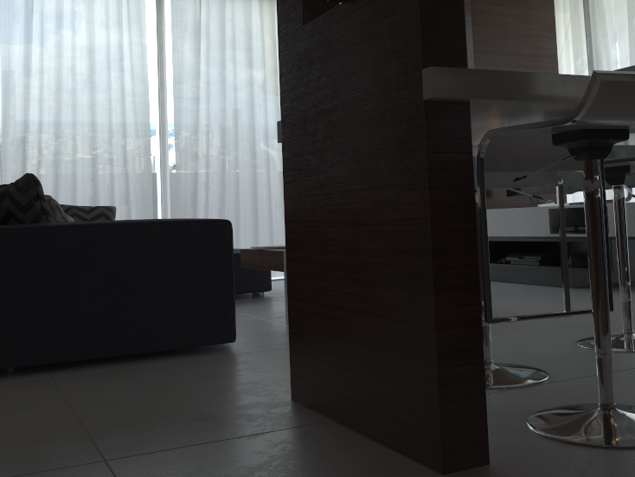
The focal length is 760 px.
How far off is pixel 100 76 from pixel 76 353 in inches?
150

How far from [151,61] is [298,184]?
4.66 meters

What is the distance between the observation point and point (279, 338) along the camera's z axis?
3229mm

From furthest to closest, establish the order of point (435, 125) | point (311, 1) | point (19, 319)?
1. point (19, 319)
2. point (311, 1)
3. point (435, 125)

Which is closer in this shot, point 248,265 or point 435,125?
point 435,125

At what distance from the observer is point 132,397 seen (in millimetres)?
2243

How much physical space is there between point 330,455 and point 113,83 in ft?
16.5

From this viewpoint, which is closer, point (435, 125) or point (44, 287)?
point (435, 125)

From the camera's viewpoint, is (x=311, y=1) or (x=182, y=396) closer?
(x=311, y=1)

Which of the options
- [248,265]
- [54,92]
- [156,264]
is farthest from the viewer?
[54,92]

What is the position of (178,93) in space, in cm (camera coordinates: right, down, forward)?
(-113, -119, 620)

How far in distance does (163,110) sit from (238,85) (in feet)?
2.17

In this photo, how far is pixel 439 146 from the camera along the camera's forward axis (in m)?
1.45

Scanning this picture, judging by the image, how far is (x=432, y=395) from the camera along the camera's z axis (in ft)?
4.82

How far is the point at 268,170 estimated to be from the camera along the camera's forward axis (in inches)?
257

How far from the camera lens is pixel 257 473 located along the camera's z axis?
1526 mm

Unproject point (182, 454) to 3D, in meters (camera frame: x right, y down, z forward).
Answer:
(-0.28, 0.45, 1.68)

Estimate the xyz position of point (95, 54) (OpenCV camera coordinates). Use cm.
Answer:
(-175, -144, 596)

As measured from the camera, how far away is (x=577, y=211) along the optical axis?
4.81 metres

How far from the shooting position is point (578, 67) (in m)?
6.45

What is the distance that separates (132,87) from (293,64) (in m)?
4.38

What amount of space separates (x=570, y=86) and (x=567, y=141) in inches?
6.8

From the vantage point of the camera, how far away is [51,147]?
586 cm
